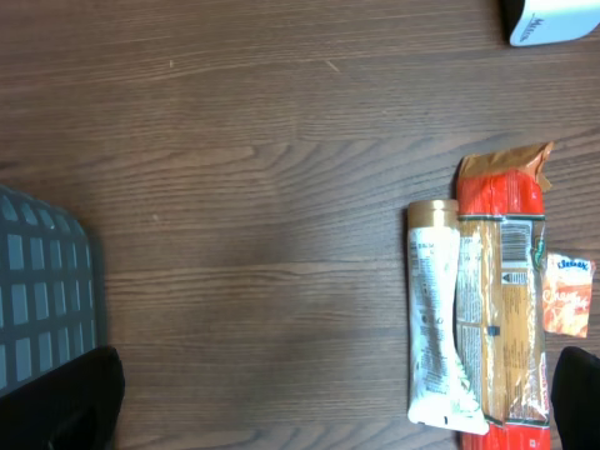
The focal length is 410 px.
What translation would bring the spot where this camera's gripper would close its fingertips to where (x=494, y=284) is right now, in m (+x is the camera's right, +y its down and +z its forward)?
(0.170, 0.020, 0.259)

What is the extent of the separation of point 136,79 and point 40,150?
0.414 feet

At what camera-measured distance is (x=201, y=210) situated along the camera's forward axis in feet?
1.403

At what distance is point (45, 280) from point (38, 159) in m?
0.191

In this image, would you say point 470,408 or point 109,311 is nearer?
point 470,408

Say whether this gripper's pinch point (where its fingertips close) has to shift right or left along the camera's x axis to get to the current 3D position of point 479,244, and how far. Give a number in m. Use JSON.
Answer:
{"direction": "right", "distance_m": 0.159}

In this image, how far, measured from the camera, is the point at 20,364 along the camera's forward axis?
279 millimetres

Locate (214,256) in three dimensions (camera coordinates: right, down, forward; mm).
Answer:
(-86, 32, 422)

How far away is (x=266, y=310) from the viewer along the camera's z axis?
1.353 feet

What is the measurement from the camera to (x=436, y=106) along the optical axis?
41.7 centimetres

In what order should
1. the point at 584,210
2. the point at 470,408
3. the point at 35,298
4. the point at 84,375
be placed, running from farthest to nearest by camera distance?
the point at 584,210 → the point at 470,408 → the point at 35,298 → the point at 84,375

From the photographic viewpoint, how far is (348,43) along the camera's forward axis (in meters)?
0.432

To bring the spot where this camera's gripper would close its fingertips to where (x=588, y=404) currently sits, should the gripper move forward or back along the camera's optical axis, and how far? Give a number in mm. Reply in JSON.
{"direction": "back", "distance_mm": 22}

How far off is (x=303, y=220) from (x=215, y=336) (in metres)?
0.146

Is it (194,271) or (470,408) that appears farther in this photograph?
(194,271)

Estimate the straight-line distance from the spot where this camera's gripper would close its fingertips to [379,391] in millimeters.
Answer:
336

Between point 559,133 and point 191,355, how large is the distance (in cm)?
44.3

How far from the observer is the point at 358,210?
0.414 meters

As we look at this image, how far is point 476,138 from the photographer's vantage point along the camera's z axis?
0.410 meters

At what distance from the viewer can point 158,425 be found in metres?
0.412

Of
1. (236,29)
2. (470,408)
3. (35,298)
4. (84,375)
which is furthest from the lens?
(236,29)

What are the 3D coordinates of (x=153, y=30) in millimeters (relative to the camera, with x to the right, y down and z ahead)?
(-158, -211, 451)

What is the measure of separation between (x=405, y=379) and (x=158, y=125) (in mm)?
365

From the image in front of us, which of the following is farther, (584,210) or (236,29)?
(236,29)

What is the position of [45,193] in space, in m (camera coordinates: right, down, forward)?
(-0.265, -0.033, 0.444)

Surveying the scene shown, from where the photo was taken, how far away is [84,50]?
1.494 feet

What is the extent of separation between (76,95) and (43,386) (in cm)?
45.3
